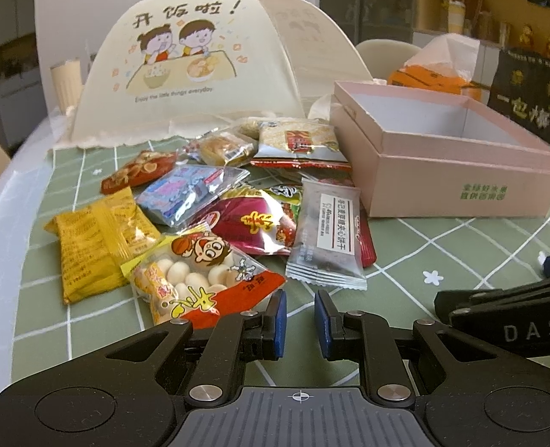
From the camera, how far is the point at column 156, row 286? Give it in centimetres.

15.8

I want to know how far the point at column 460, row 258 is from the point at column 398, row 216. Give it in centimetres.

6.0

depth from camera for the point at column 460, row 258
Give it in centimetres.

19.4

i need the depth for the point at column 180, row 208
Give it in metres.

0.221

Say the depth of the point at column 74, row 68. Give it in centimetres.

63.4

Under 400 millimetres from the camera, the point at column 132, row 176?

yes

